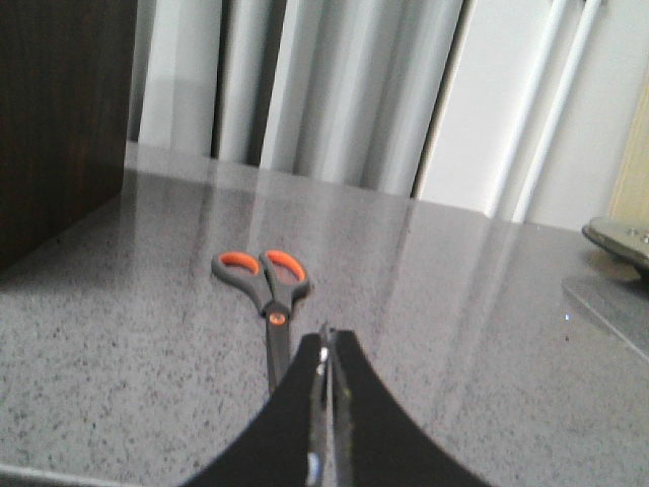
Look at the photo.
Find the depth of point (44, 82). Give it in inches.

13.1 inches

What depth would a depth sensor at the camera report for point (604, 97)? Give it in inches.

32.1 inches

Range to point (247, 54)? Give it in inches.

29.2 inches

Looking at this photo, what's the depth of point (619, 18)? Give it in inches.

30.6 inches

